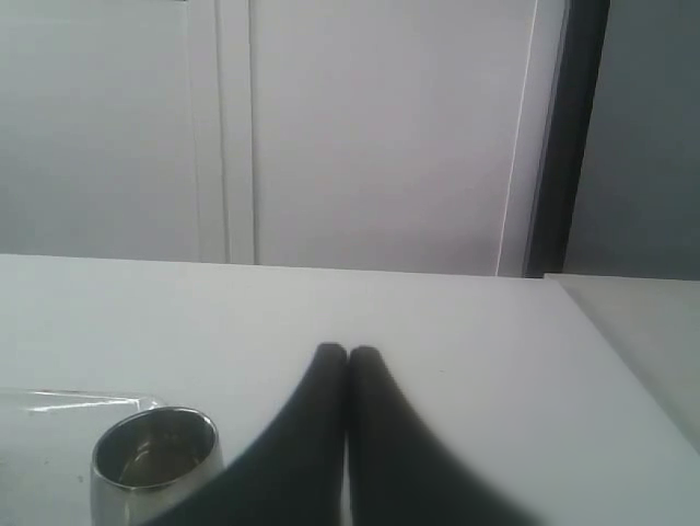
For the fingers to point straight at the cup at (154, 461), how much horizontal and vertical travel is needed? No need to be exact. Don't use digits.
Twelve centimetres left and seventeen centimetres down.
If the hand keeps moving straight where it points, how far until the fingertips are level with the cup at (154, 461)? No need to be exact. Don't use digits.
Sixteen centimetres.
